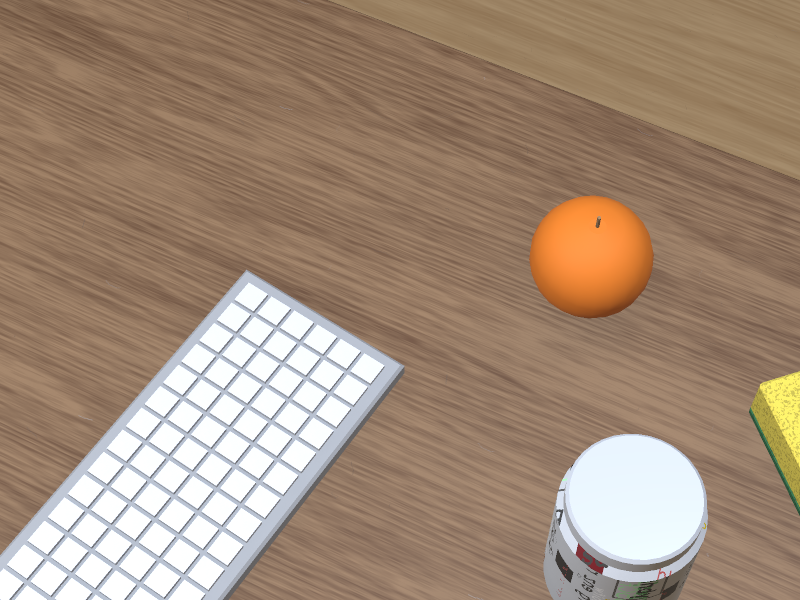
In camera coordinates, the spot at pixel <456, 122> has a depth of 1194 mm.
A straight line from the jar seen at <626, 522> to the keyboard seen at <205, 458> would be 282 mm long.
The spot at pixel <456, 122> lies at a distance from the spot at pixel <797, 486> of about 362 mm.
In this image, the depth of the jar seen at <626, 522> is roughly 912 mm.
Checking the spot at pixel <735, 14> against the spot at pixel <273, 380>, the one with less depth is the spot at pixel <273, 380>.
The distance of the spot at pixel <735, 14> from the spot at pixel <605, 258> is about 1308 mm.
A string stretched from the spot at pixel <421, 255> to the spot at pixel <449, 440> would measure 142 mm.
